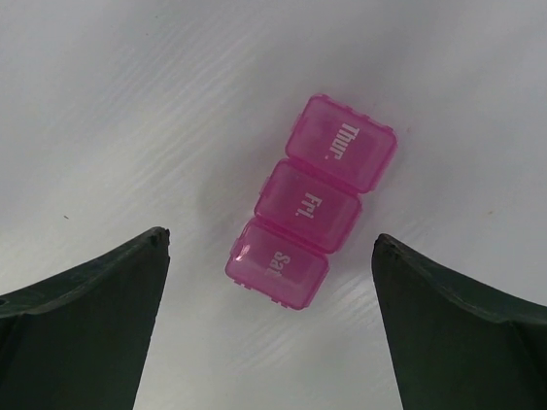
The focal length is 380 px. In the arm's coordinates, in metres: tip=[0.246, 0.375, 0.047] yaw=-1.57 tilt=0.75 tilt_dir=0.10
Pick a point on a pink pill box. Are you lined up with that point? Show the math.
Pink pill box: pixel (339, 152)
Where the gripper would land, going straight down: (269, 238)
Offset right in the image ≈ 0.027 m
Offset up in the image ≈ 0.035 m
Image right, in the arm's axes = (cos(yaw), sin(yaw)) = (cos(-1.57), sin(-1.57)) = (0.001, -1.000)
Image up, in the arm's axes = (-sin(yaw), cos(yaw)) = (1.000, 0.001)
Move = offset right × image right + offset up × image up = 0.027 × (0.001, -1.000) + 0.035 × (1.000, 0.001) = (0.035, -0.027) m
New position = tip + move = (0.246, 0.375) + (0.035, -0.027) = (0.281, 0.348) m
Length of the move = √(0.035² + (-0.027)²) = 0.044 m
Lined up (within 0.02 m)? 0.044 ≥ 0.02, so no
